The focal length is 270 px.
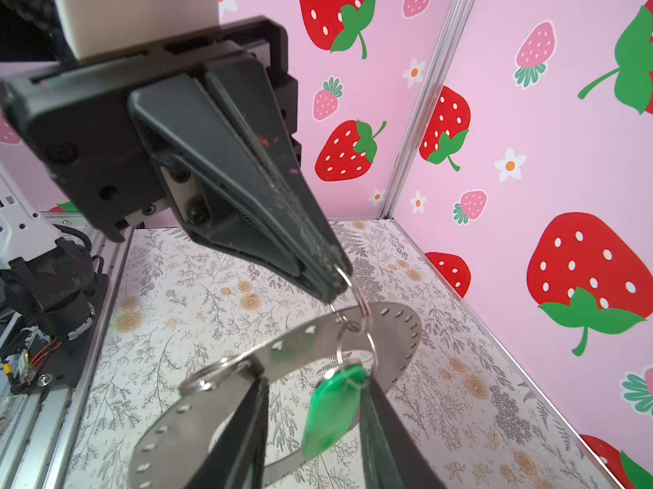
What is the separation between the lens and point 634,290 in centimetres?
43.0

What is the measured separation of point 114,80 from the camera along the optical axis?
0.078 m

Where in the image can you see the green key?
(334, 406)

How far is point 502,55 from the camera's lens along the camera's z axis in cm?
57.5

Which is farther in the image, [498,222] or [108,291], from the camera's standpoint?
[498,222]

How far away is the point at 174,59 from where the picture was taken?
8.7 cm

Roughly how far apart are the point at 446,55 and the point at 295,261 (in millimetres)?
798

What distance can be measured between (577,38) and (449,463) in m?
0.658

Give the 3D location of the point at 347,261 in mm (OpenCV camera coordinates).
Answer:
(6, 5, 86)

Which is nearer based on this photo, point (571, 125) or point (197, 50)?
point (197, 50)

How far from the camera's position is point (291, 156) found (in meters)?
0.088

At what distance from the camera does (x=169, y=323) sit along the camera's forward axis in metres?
0.468

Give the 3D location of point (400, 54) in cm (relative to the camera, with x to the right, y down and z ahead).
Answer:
(17.6, -43.0, 66.2)

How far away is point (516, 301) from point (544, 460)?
0.831 ft

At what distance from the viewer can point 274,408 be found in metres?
0.405

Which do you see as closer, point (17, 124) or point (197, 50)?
point (17, 124)

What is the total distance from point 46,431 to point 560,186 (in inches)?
33.17

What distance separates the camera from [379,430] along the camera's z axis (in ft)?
0.233
